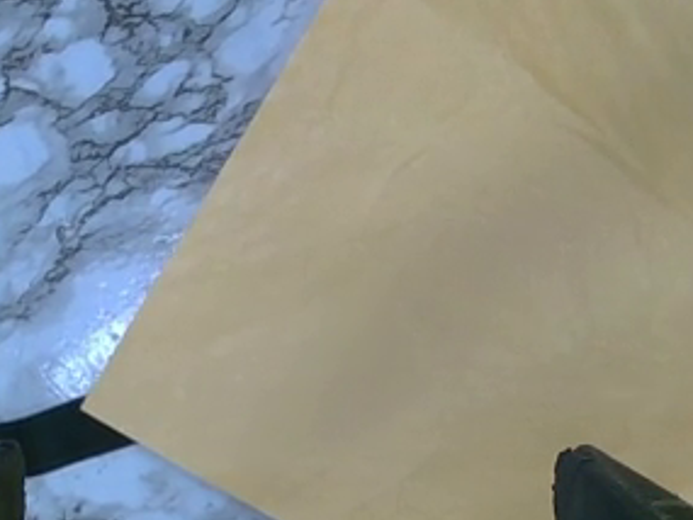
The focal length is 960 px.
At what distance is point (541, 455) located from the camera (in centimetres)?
37.5

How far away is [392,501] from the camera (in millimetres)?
373

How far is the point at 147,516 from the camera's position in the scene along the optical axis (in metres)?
0.375

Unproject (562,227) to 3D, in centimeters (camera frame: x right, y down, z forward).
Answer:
(8.4, -1.2, 37.7)

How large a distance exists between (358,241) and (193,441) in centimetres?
10.2

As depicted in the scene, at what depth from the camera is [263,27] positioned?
37.8 centimetres

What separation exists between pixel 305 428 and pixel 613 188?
0.153 meters

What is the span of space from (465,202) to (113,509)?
18.6 centimetres

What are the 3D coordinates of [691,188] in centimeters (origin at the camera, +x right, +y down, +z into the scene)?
(13.5, -2.7, 37.9)

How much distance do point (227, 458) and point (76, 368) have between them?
7.0 cm

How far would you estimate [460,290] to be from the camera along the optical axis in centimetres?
37.5

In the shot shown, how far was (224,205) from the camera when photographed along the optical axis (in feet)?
1.226

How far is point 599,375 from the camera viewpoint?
14.83 inches

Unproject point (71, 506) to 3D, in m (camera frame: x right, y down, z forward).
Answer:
(-0.111, 0.100, 0.375)

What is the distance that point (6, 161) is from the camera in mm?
375

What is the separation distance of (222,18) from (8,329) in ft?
0.487

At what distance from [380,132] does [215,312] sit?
95mm

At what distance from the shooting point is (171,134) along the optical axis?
0.377m
